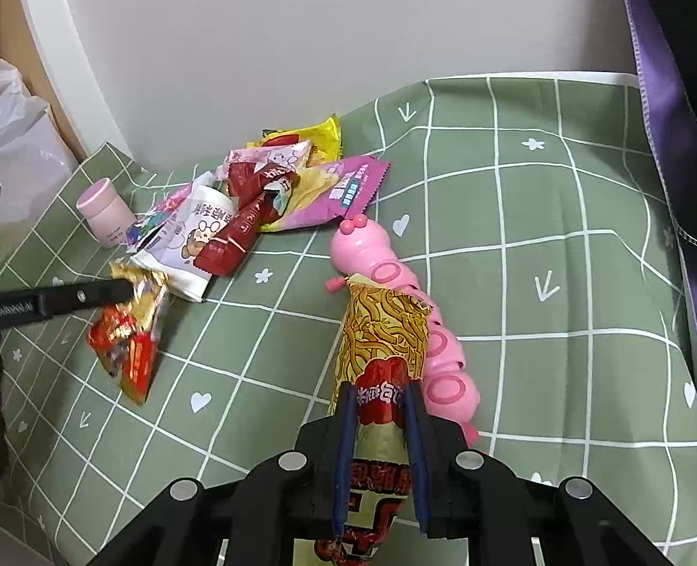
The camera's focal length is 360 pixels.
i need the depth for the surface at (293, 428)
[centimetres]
17.4
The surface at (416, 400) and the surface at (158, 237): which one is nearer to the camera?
surface at (416, 400)
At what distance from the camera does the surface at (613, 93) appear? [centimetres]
15.4
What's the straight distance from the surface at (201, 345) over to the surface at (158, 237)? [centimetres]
12.5
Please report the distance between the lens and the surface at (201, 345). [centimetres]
22.4
